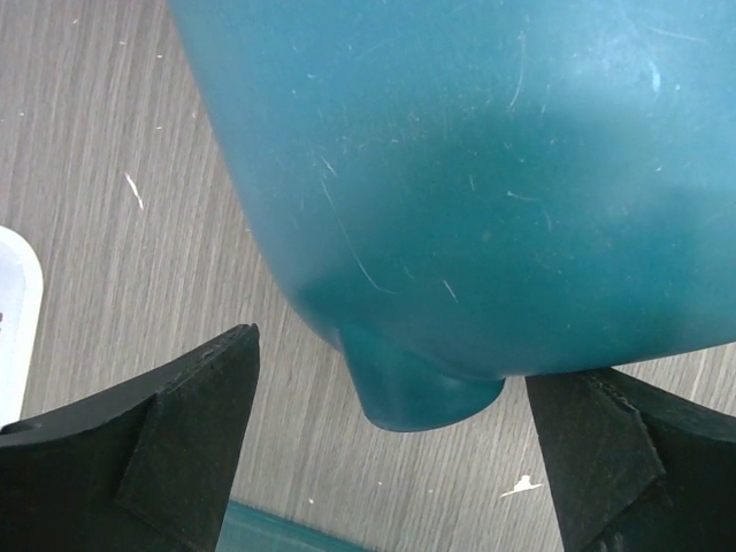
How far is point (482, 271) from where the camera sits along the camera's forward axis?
0.091 m

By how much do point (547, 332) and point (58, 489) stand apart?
0.081m

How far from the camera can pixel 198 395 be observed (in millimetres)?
107

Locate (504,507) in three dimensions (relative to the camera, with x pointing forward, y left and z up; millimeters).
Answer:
(277, -78, -132)

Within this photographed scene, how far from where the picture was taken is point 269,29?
8.8 centimetres

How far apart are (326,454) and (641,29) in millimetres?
279

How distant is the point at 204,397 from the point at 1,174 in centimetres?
32.1

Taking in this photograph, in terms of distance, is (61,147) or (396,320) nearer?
(396,320)

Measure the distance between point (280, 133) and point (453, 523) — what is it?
26.3 centimetres

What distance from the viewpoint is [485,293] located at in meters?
0.092

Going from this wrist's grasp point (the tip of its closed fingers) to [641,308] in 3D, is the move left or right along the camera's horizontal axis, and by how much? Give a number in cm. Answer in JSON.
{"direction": "right", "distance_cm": 4.2}

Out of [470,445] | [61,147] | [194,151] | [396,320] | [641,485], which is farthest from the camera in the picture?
[61,147]

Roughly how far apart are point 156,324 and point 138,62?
0.532 feet

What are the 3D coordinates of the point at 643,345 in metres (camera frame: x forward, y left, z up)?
(0.091, -0.052, -0.013)

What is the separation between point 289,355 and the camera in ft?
0.989

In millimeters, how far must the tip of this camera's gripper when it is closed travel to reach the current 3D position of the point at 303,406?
170

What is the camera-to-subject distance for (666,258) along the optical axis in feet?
0.263

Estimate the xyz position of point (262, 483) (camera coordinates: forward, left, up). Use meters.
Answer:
(0.310, 0.065, -0.129)

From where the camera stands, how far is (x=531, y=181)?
0.081 metres

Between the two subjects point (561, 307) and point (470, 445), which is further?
point (470, 445)

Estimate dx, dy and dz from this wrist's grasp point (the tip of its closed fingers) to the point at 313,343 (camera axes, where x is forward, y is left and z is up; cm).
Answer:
(14.8, 3.9, -2.1)

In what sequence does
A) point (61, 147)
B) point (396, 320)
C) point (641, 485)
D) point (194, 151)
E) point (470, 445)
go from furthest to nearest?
1. point (61, 147)
2. point (194, 151)
3. point (470, 445)
4. point (396, 320)
5. point (641, 485)

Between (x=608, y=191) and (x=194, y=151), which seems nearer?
(x=608, y=191)

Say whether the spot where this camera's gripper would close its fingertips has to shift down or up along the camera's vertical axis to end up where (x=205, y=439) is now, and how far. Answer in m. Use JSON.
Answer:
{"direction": "down", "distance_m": 0.017}

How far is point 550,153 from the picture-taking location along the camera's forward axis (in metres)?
0.078

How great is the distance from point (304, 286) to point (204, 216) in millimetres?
219

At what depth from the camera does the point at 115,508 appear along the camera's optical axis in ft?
0.254
